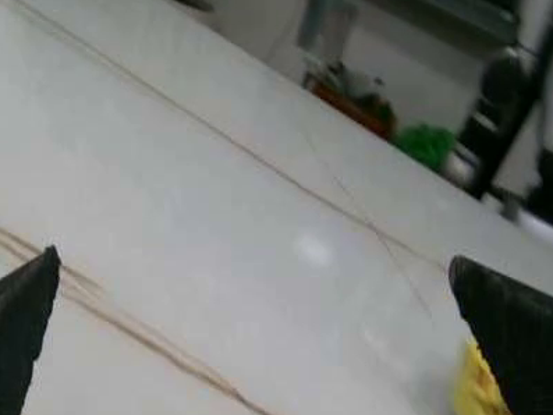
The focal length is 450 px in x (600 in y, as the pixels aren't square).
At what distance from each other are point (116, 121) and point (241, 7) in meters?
2.286

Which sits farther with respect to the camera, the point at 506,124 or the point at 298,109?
the point at 506,124

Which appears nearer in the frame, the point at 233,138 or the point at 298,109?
the point at 233,138

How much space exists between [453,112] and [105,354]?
2.269 metres

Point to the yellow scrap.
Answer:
(488, 396)

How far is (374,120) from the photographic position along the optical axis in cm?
204.0

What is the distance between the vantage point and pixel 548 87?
797 millimetres

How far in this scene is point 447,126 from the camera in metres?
2.280

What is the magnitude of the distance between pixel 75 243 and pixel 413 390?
218 mm

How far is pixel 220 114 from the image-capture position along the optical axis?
51.4 cm

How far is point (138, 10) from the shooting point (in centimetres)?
71.7

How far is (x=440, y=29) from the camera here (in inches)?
87.79

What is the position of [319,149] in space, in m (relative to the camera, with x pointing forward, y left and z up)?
(0.560, -0.048, 0.050)

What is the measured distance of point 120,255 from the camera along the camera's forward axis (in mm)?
263

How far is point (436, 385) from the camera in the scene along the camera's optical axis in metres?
0.305

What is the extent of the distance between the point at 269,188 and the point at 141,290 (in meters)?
0.192

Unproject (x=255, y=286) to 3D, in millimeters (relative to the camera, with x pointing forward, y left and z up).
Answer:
(300, 15, -39)

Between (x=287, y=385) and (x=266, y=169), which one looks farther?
(x=266, y=169)
